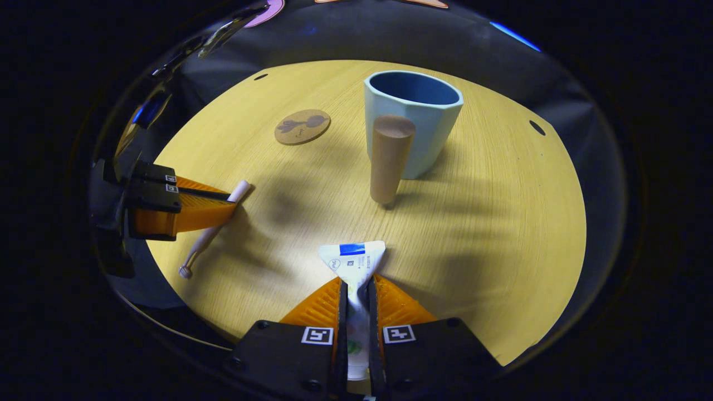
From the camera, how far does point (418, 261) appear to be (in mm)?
153

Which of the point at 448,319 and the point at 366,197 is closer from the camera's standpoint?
the point at 448,319

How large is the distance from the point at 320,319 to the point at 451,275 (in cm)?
12.9

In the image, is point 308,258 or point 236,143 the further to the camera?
point 236,143

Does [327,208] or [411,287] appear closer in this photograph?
[411,287]

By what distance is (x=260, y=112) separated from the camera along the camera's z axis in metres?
0.268

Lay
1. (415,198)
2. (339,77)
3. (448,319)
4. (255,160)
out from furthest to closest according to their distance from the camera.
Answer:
(339,77) > (255,160) > (415,198) > (448,319)

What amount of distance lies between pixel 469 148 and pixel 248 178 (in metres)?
0.306

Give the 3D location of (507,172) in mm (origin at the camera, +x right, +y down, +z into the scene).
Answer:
(215, -53, 184)

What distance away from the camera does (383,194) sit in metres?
0.142

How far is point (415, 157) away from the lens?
0.501 feet

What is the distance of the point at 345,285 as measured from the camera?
0.119 metres

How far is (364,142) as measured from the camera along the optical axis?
214 mm

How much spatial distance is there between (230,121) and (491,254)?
514 mm

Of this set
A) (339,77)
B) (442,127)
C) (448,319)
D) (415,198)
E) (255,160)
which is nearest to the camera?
(448,319)

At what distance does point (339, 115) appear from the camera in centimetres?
24.0

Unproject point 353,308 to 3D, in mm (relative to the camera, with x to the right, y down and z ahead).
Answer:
(-2, 79, 102)

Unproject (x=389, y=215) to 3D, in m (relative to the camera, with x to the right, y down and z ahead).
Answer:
(0.031, 0.012, 0.173)

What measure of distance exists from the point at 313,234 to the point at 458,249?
147mm

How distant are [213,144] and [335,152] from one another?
0.885 feet

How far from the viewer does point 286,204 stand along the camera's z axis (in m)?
0.185

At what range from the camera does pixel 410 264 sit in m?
0.153

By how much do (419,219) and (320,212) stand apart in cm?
10.0
